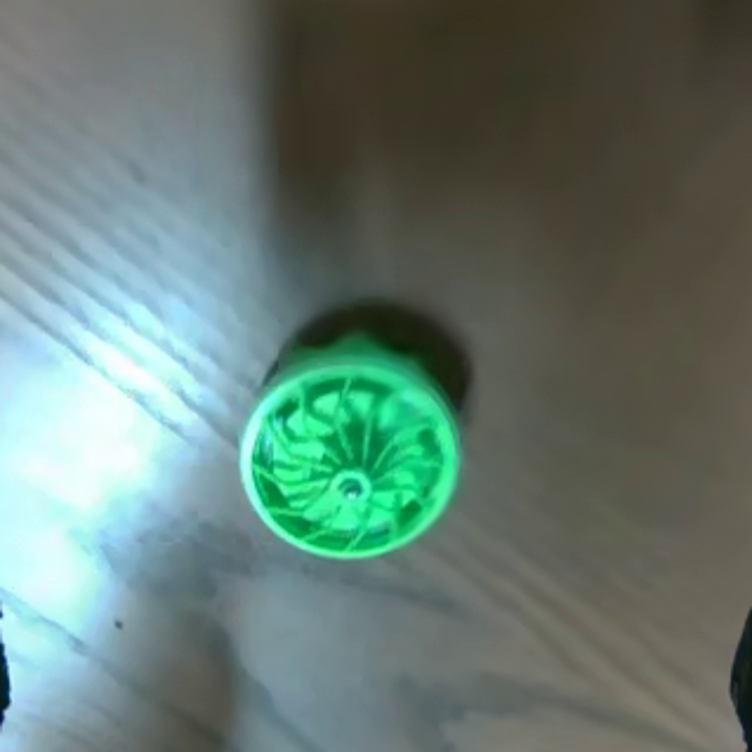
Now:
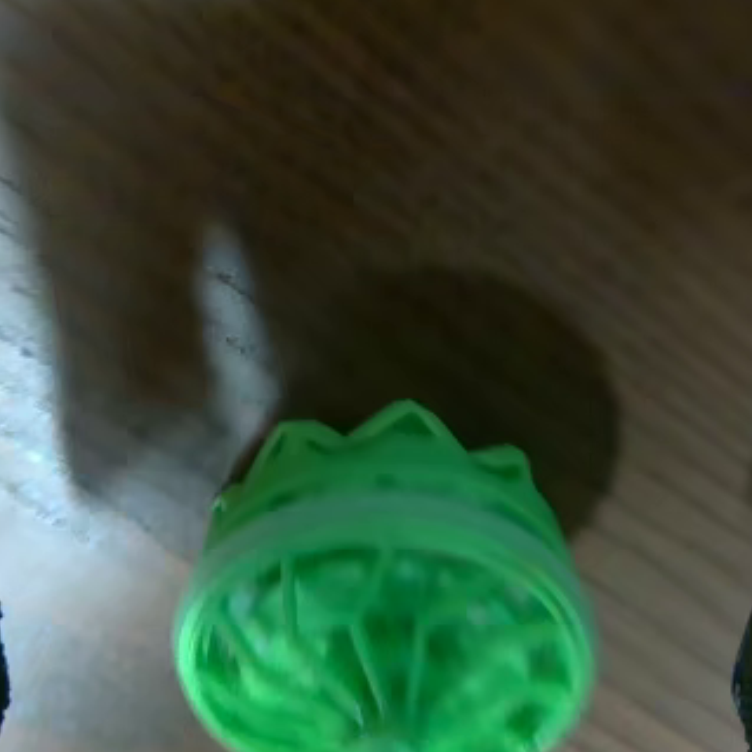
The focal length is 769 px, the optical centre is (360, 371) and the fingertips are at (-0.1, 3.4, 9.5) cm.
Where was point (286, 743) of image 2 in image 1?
[300, 496]
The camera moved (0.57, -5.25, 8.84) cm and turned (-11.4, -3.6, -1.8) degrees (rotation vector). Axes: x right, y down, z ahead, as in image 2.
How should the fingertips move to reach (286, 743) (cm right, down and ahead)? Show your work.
Same point in image 1: (300, 496)
Lens distortion: small
With the camera's turn undone = (300, 496) rotated by (11.4, 3.6, 1.8) degrees = (348, 341)
Shift in y = 341 - 743 = -402 px
Pixels from centre = 341 - 371 = -30 px
Depth = (focal length * move down - pixels from centre * move ahead) / shift = (769 * (-5.25) - (-30) * 8.84) / (-402) = (-4037.25 - (-265.2)) / (-402) = -3772.05 / (-402) = 9.4 cm
Right of the camera = (x - centre x) * depth / focal length = (286 - 360) * 9.4 / 769 = -0.9 cm
Down from the camera = (y - centre y) * depth / focal length = (743 - 371) * 9.4 / 769 = 4.5 cm
Offset = (right, down, depth) - fingertips = (-0.9, 4.5, 9.4) - (-0.1, 3.4, 9.5) = (-0.8, 1.1, -0.1) cm
Is that point where the fingertips would close? maybe
